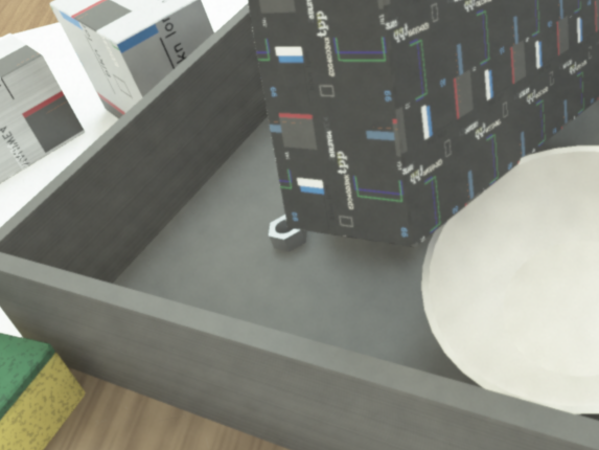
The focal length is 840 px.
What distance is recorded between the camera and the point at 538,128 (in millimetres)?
381

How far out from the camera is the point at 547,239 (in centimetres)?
37.4

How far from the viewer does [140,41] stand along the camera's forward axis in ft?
1.791

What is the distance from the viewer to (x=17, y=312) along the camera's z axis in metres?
0.448

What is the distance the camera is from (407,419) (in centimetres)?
30.2

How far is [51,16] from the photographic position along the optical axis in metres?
2.778

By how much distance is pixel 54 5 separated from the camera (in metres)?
0.621

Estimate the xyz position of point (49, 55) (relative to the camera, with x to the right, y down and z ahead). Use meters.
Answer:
(-0.234, -0.158, 0.803)

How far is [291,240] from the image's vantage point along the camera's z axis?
0.475m

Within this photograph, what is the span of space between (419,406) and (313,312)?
0.494 feet

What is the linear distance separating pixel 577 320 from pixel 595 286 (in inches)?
0.72

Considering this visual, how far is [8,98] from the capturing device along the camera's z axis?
62.2cm

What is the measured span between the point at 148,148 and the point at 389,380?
0.268m

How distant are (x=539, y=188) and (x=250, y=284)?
172mm

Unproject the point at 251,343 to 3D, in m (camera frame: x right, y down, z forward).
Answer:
(-0.019, 0.046, 0.329)

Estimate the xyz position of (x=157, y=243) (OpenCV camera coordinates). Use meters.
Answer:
(-0.087, 0.011, 0.522)
